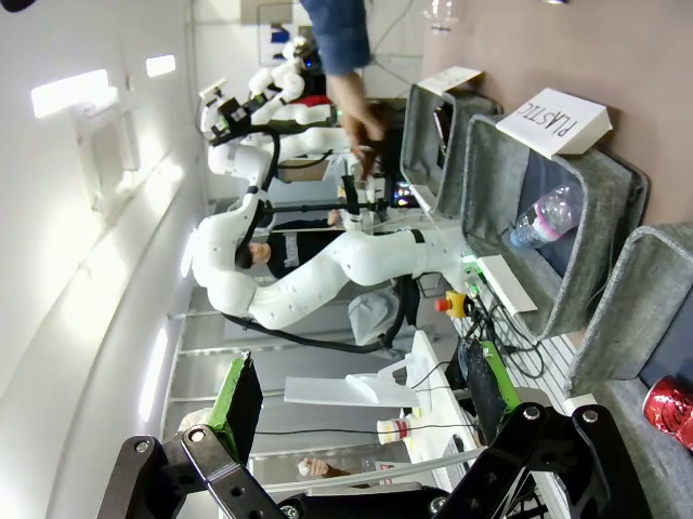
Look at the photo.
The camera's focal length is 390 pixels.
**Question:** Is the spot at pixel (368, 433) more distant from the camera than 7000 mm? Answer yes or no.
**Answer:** no

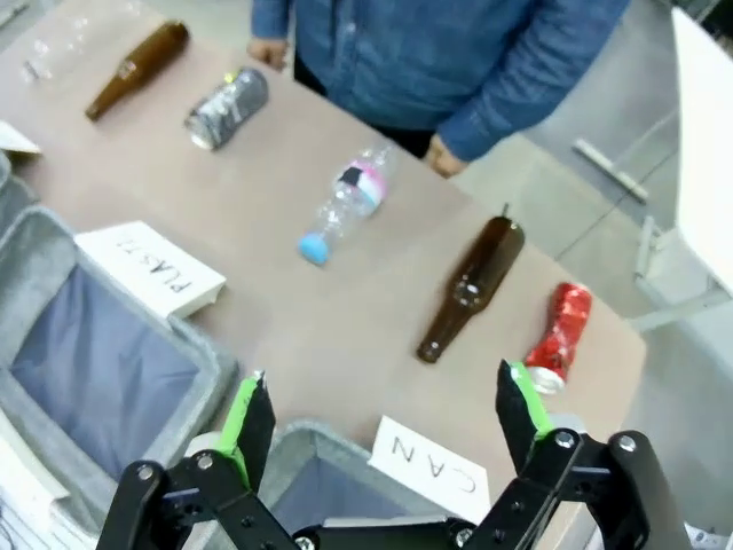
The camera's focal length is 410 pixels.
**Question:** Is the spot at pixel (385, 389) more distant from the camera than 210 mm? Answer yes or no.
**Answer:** yes

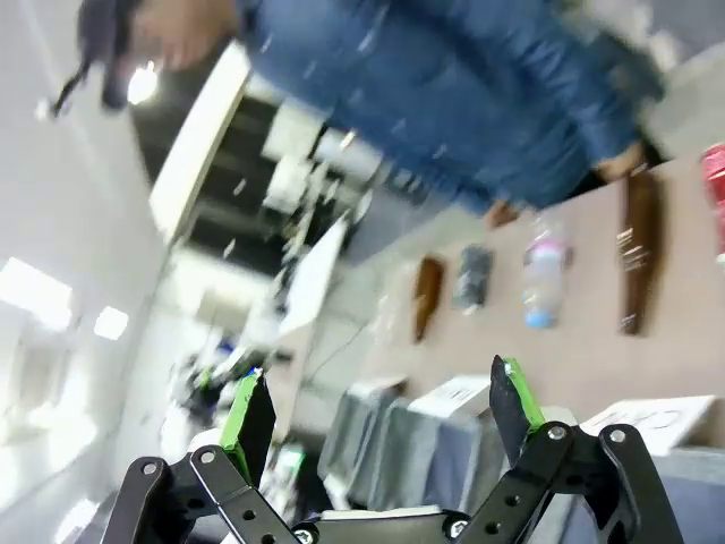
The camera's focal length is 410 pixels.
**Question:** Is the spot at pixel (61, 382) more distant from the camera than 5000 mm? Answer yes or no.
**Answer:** no

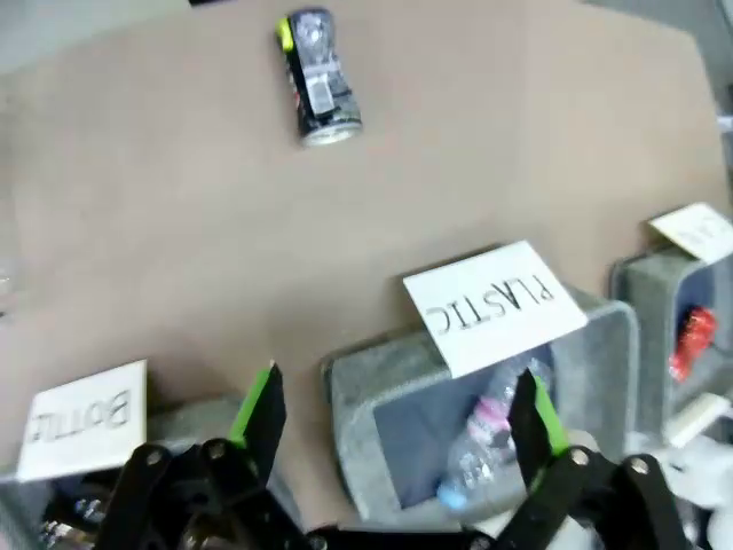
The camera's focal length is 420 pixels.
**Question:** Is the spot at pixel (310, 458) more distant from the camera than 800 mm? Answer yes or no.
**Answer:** no

